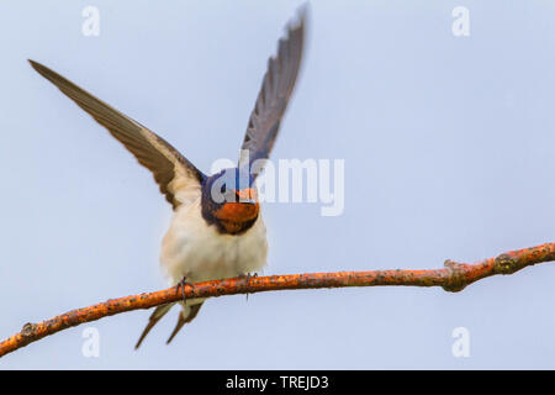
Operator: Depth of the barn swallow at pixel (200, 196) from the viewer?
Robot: That's 24.0 inches.
